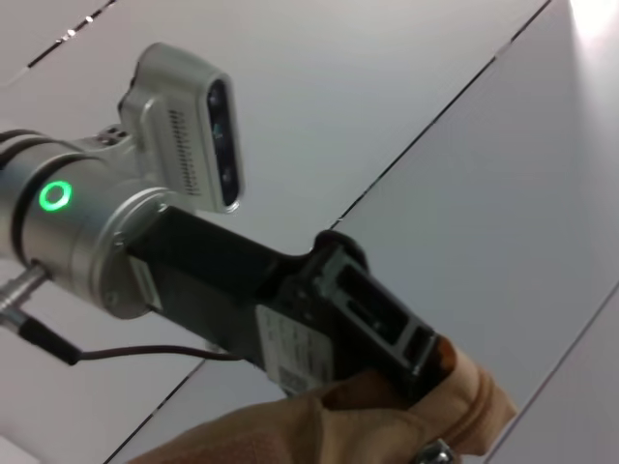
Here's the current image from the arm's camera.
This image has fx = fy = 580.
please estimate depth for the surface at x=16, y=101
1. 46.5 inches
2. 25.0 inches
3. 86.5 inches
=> 2.
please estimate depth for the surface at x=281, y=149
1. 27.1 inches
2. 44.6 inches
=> 1.
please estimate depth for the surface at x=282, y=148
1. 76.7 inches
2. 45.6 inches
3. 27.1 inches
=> 3.
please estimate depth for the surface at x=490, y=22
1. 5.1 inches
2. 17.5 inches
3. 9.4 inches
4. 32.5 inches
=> 4.
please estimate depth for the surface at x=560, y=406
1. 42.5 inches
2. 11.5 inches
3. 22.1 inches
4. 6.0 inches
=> 3.
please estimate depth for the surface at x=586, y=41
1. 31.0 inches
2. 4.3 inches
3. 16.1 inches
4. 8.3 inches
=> 1.
